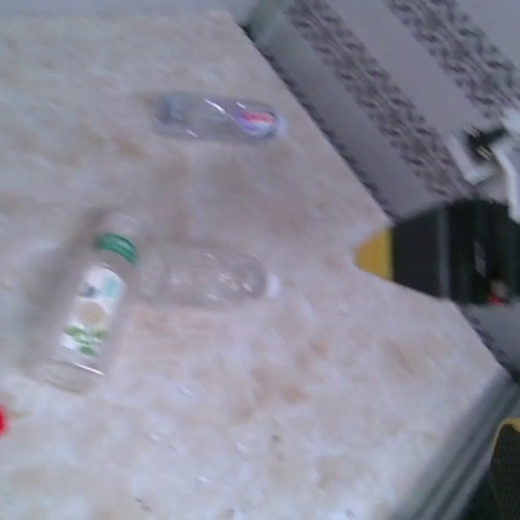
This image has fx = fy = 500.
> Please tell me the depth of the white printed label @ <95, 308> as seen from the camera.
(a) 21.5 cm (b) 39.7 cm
(b) 39.7 cm
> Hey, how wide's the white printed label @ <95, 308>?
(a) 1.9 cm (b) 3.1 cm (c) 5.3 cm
(b) 3.1 cm
